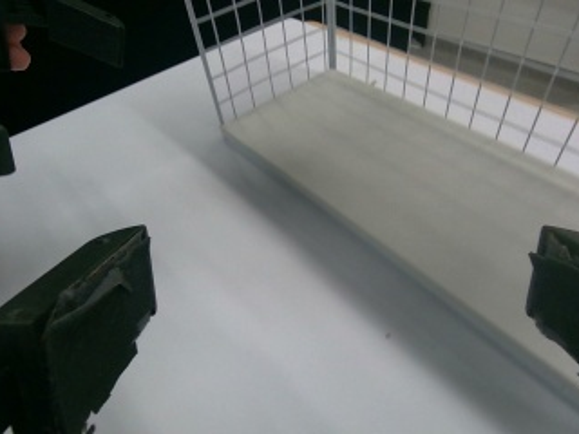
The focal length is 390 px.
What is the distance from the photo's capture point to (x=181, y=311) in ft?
0.899

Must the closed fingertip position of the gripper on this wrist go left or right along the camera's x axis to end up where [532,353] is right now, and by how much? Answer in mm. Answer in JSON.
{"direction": "right", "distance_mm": 120}

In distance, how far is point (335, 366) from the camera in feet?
0.771

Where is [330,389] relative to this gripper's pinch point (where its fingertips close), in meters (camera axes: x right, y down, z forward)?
(0.010, 0.093, 0.114)

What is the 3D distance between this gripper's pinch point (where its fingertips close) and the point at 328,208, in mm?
196

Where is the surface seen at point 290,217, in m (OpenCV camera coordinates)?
(0.001, 0.001, 0.321)

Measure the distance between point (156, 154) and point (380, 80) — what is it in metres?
0.254

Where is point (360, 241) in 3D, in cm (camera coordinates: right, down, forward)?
(5.4, 1.8, 29.4)

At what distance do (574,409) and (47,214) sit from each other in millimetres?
414

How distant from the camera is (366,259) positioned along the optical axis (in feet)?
0.928

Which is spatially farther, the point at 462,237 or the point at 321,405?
the point at 462,237

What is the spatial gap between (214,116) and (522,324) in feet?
1.150

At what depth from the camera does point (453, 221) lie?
0.909 feet

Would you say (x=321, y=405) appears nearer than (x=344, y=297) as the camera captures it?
Yes

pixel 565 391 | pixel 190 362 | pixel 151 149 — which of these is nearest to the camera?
pixel 565 391

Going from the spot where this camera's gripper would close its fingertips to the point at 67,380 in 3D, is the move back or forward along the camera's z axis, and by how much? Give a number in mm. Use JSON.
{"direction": "back", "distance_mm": 53}

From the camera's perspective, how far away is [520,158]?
31.1 centimetres

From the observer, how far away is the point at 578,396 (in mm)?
198

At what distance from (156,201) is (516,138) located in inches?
12.71

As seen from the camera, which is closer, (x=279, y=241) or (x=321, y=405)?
(x=321, y=405)

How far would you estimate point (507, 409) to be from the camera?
206 millimetres

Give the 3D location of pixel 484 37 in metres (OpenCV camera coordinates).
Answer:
(0.785, -0.726, 1.543)

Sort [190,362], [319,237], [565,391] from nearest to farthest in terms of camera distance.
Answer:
[565,391] < [190,362] < [319,237]

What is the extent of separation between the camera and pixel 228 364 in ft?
0.802

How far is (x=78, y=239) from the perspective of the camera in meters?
0.334

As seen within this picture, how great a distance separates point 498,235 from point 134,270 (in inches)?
9.96

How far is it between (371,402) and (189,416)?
0.343 feet
